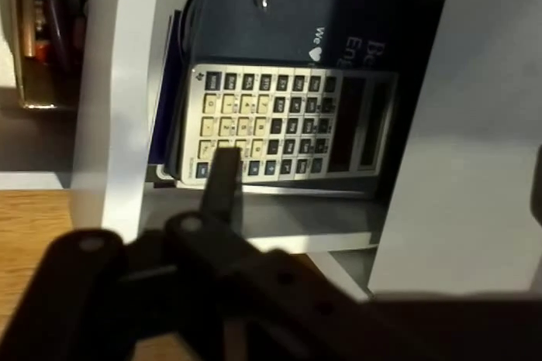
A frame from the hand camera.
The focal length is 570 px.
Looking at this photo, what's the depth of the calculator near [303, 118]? 0.336 metres
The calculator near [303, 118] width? 0.070 metres
